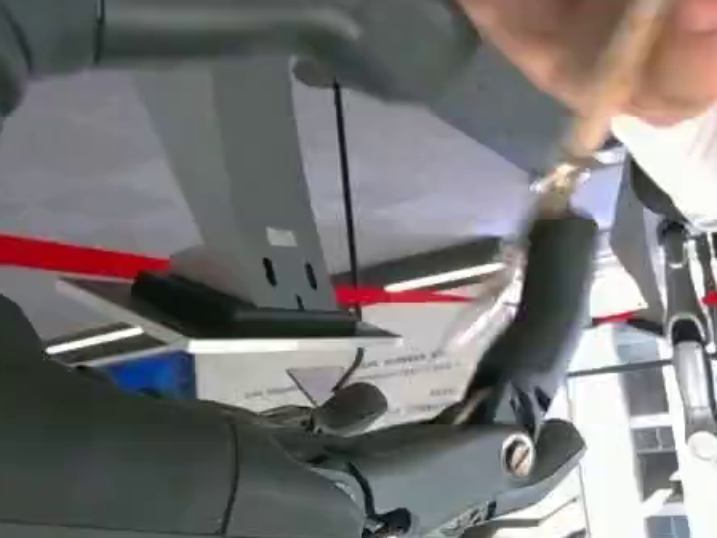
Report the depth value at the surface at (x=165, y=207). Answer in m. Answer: Looks like 3.83 metres.
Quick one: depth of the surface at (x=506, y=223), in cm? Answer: Looks like 485 centimetres.
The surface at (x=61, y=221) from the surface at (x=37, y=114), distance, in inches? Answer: 54 inches
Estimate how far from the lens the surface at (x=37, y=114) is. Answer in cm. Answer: It's about 259 centimetres away.
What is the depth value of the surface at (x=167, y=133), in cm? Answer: Somewhere near 118 centimetres.
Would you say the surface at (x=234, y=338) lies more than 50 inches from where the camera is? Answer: no
